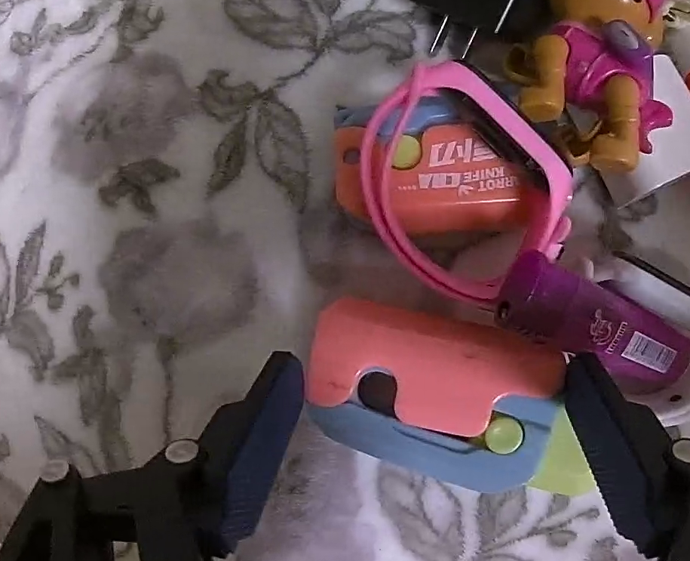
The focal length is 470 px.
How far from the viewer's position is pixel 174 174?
6.20 inches

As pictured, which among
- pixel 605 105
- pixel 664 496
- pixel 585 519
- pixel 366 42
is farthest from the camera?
pixel 366 42

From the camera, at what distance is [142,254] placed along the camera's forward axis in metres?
0.16

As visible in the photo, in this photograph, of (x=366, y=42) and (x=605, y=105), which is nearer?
(x=605, y=105)

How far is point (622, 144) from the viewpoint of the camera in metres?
0.09

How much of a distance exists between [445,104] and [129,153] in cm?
11.9

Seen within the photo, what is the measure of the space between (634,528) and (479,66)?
14.9 cm

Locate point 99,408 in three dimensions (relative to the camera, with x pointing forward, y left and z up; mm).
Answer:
(153, 94, -49)

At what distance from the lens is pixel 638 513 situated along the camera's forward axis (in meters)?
0.06

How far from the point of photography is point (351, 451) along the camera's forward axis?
0.14m

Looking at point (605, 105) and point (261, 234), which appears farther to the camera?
point (261, 234)

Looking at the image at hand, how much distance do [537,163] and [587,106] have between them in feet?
0.09

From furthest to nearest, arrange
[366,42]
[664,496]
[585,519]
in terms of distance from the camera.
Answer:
[366,42]
[585,519]
[664,496]

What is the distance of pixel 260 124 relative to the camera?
0.15 meters

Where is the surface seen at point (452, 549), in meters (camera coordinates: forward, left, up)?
(0.133, -0.031, -0.090)

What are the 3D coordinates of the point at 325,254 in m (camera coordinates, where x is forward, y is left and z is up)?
(0.147, 0.006, 0.008)

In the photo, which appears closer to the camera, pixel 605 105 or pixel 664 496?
pixel 664 496

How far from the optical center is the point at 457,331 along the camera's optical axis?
11.8 cm

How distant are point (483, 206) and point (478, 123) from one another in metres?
0.02

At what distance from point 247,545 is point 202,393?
5.6cm

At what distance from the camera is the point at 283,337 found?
0.481ft

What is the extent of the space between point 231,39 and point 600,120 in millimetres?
137

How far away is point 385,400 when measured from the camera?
12.3 cm
